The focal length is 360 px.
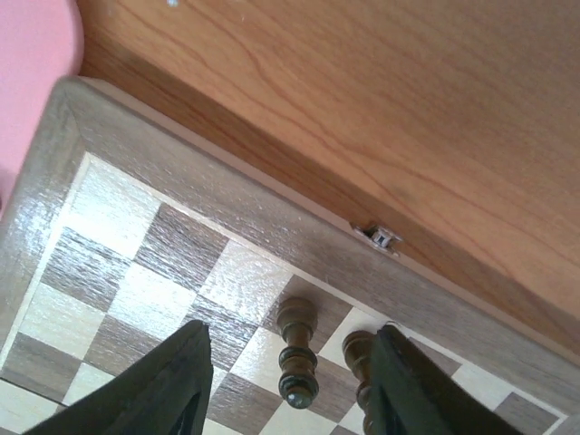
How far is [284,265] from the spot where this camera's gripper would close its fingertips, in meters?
0.056

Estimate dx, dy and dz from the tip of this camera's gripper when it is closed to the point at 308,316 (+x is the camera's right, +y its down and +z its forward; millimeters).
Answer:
(6, 8, 53)

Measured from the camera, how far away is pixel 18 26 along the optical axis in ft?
0.467

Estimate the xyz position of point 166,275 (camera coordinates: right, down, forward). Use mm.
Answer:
(-53, 25, 151)

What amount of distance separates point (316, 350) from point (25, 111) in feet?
0.544

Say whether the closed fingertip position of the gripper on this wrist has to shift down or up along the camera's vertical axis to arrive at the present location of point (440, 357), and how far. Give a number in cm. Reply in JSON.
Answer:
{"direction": "down", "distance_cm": 3.1}

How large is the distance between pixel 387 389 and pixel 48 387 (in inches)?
6.70

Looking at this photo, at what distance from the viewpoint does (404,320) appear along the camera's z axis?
158mm

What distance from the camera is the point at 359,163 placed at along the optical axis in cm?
16.2

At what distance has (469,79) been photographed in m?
0.151

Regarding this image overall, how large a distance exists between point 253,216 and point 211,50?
0.072m

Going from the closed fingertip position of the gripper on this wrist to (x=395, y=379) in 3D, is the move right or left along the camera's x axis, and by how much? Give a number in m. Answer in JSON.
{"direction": "right", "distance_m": 0.020}

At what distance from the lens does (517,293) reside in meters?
0.181

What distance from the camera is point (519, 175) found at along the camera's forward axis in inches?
6.41

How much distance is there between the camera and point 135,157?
0.446 feet

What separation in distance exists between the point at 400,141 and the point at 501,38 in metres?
0.057

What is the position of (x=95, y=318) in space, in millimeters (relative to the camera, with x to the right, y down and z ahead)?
(-87, 45, 157)

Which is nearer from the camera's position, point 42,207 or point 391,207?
point 42,207

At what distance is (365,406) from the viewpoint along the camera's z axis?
0.127 meters

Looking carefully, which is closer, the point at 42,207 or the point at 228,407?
the point at 42,207

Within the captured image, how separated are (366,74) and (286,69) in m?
0.034

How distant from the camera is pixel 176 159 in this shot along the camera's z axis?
13.6cm

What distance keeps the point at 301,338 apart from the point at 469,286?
10.0cm

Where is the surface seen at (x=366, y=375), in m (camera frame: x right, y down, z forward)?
(0.030, 0.062, 0.138)
